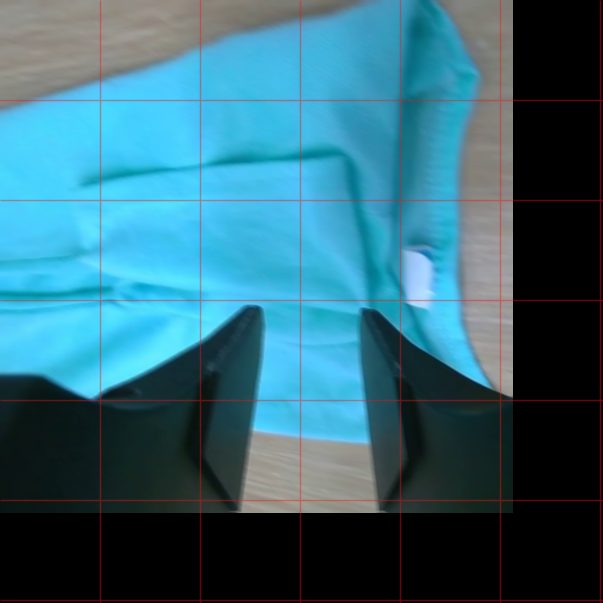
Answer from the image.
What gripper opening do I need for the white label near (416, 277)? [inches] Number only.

0.5

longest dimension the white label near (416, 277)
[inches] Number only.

1.1

